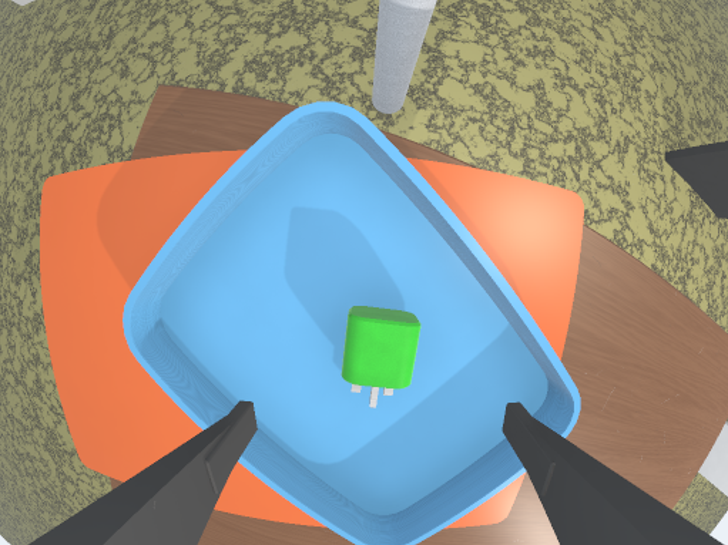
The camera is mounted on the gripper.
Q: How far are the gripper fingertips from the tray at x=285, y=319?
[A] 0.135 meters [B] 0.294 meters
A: A
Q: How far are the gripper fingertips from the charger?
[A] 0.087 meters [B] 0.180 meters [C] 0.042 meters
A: A
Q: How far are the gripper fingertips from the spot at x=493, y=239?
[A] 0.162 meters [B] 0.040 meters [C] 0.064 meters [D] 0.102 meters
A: A
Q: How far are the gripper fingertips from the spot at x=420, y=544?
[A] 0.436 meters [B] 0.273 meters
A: B
